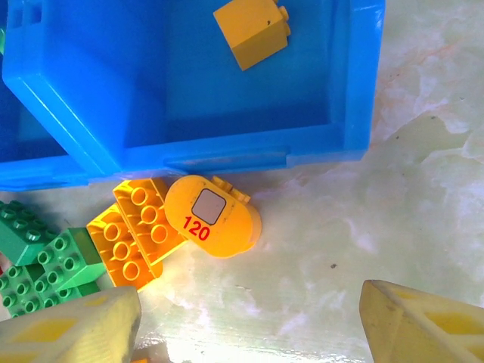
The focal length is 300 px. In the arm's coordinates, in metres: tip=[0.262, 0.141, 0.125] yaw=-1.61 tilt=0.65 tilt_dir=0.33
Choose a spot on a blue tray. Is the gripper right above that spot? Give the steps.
Blue tray: at (137, 85)
Spot straight below the gripper: (292, 260)
Offset right in the picture: about -0.093 m
Offset up in the picture: about 0.120 m
Picture right, in the arm's axes = (cos(yaw), sin(yaw)) = (cos(-1.61), sin(-1.61)) = (-0.039, -0.999)
Picture up, in the arm's axes = (-sin(yaw), cos(yaw)) = (0.999, -0.039)
Move = offset right * picture right + offset up * picture up = -0.093 * (-0.039, -0.999) + 0.120 * (0.999, -0.039) = (0.124, 0.088) m
Goal = tip + move = (0.262, 0.141) + (0.124, 0.088) = (0.386, 0.229) m
Length of the move = sqrt(0.124^2 + 0.088^2) = 0.152 m
Lined up (within 0.02 m)? 0.152 >= 0.02, so no
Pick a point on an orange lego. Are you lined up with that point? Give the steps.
Orange lego: at (255, 30)
Spot straight below the gripper: (292, 260)
Offset right in the picture: about -0.011 m
Offset up in the picture: about 0.150 m
Picture right, in the arm's axes = (cos(yaw), sin(yaw)) = (cos(-1.61), sin(-1.61)) = (-0.039, -0.999)
Picture up, in the arm's axes = (-sin(yaw), cos(yaw)) = (0.999, -0.039)
Move = offset right * picture right + offset up * picture up = -0.011 * (-0.039, -0.999) + 0.150 * (0.999, -0.039) = (0.150, 0.005) m
Goal = tip + move = (0.262, 0.141) + (0.150, 0.005) = (0.412, 0.146) m
Length of the move = sqrt(0.150^2 + 0.005^2) = 0.150 m
Lined up (within 0.02 m)? 0.150 >= 0.02, so no
